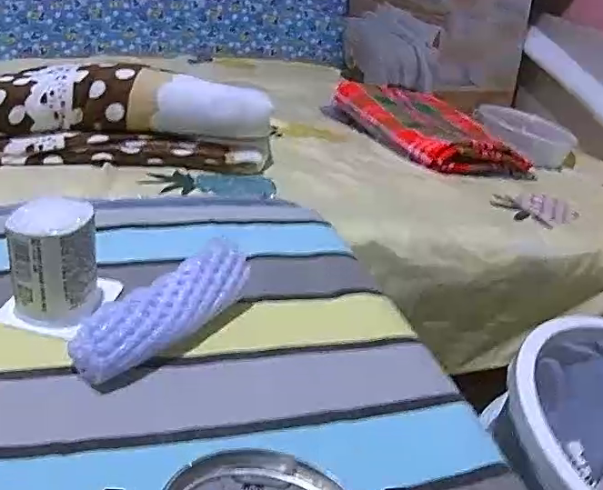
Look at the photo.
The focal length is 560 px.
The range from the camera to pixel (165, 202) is 453 mm.
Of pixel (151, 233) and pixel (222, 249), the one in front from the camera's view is pixel (222, 249).
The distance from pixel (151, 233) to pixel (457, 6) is 1044 mm.
